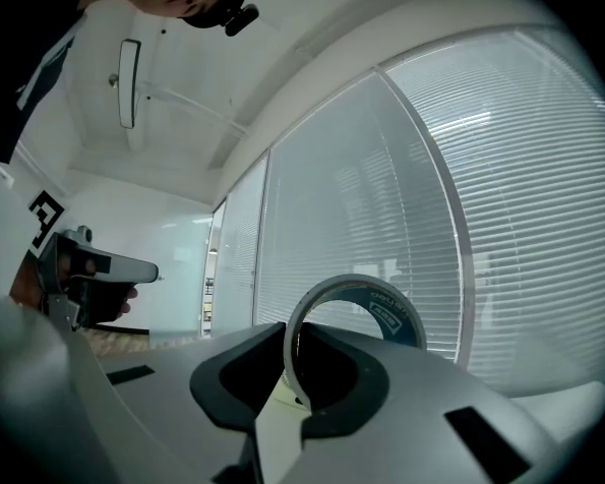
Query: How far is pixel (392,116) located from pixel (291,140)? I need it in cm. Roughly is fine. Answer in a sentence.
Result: The distance of pixel (392,116) from pixel (291,140) is about 75 centimeters.
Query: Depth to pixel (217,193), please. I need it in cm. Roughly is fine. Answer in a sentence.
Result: The scene depth at pixel (217,193) is 238 centimeters.
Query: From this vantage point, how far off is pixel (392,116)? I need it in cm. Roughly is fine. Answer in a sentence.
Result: The scene depth at pixel (392,116) is 50 centimeters.
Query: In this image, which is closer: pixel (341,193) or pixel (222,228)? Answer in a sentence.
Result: Looking at pixel (341,193) and pixel (222,228), what sits nearer the lens is pixel (341,193).
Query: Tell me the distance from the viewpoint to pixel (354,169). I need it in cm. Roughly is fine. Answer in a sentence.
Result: Pixel (354,169) has a depth from the camera of 62 centimeters.
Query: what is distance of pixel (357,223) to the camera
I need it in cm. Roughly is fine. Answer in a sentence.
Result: Relative to the camera, pixel (357,223) sits at a depth of 57 centimeters.
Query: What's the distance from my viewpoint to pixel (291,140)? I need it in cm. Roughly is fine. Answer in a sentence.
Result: Pixel (291,140) appears at a camera distance of 104 centimeters.
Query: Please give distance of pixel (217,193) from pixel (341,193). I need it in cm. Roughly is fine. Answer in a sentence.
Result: Going straight from pixel (217,193) to pixel (341,193) covers 246 centimeters.
